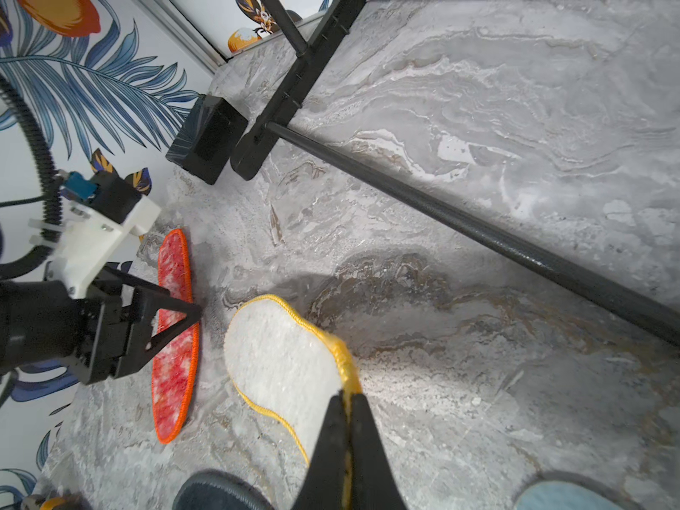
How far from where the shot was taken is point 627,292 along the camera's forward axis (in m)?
0.133

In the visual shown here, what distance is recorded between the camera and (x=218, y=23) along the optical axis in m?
0.522

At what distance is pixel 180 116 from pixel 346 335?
545 mm

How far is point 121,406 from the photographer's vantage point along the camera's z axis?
0.348 meters

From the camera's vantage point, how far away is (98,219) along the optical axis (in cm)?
23.1

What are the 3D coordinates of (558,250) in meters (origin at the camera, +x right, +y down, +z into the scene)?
(0.131, -0.002, 0.166)

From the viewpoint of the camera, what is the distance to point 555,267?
0.485 feet

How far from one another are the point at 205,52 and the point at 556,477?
0.732 m

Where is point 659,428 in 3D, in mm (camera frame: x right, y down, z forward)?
(144, 73, 124)

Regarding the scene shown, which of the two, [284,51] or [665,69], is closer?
[665,69]

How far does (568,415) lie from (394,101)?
10.30 inches

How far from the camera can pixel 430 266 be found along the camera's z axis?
0.669ft

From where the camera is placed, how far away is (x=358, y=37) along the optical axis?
1.119ft

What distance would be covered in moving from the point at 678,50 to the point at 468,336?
0.681 ft

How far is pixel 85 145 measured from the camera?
45.0 cm

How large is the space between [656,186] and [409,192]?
0.138m

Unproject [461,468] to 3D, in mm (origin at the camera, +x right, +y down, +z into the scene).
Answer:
(68, 111, 158)

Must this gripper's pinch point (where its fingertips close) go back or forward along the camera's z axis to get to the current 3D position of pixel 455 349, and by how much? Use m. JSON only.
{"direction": "forward", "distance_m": 0.082}

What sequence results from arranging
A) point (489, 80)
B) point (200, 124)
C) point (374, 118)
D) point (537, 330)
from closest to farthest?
point (537, 330) < point (489, 80) < point (374, 118) < point (200, 124)

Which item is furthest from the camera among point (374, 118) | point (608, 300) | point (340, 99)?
point (340, 99)

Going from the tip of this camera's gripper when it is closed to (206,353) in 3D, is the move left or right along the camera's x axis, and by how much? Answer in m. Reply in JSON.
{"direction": "left", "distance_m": 0.139}

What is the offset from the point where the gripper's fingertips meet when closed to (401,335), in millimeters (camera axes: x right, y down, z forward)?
(39, 4, 103)

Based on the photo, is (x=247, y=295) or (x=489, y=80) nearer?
(x=489, y=80)

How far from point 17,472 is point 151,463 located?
1.026ft

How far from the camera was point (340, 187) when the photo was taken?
0.905 ft

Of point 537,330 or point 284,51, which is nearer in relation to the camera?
point 537,330

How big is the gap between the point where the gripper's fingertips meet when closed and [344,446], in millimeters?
26
